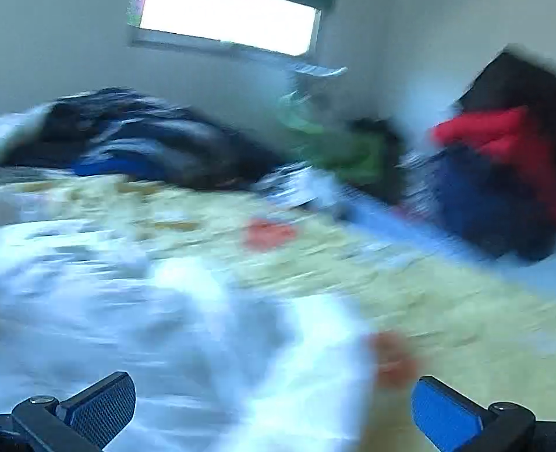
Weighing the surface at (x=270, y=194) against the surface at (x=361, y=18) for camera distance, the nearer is the surface at (x=270, y=194).
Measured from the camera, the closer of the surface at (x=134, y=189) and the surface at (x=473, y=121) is the surface at (x=134, y=189).
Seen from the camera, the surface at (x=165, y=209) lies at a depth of 72 centimetres.
